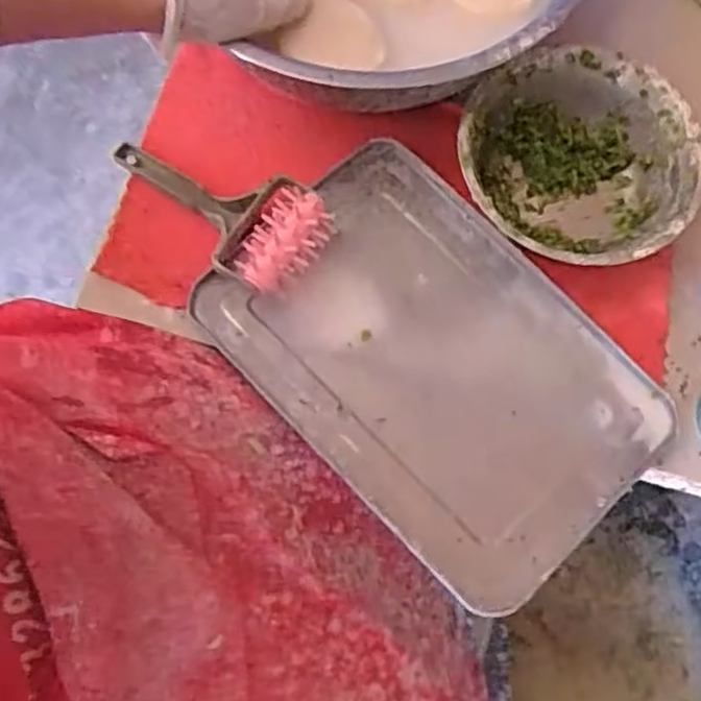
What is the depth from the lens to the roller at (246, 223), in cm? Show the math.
Edges: (116, 148), (314, 257)
True size parallel to the image plane ≈ 18.5 cm
Apparent size = sqrt((314 - 116)^2 + (257 - 148)^2) = 226 px
Focal length ≈ 740 px
Distance = focal length * true size / apparent size = 740 * 18.5 / 226 = 60.6 cm
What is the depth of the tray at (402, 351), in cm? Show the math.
Edges: (216, 268), (537, 590)
True size parallel to the image plane ≈ 35.2 cm
Apparent size = sqrt((537 - 216)^2 + (590 - 268)^2) = 455 px
Distance = focal length * true size / apparent size = 740 * 35.2 / 455 = 57.2 cm
